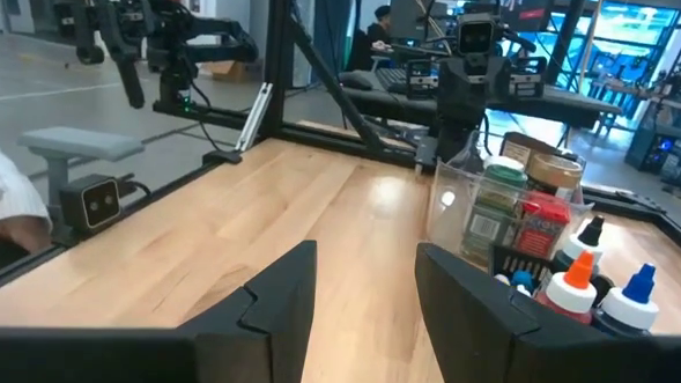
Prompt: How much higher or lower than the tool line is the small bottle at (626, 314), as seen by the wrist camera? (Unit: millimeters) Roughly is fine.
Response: down: 103

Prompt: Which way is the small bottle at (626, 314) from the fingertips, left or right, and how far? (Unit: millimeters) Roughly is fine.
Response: right: 174

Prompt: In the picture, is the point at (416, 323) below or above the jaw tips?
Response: below

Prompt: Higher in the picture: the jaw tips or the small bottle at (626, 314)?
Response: the jaw tips

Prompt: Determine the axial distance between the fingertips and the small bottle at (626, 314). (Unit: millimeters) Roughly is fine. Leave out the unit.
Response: 101

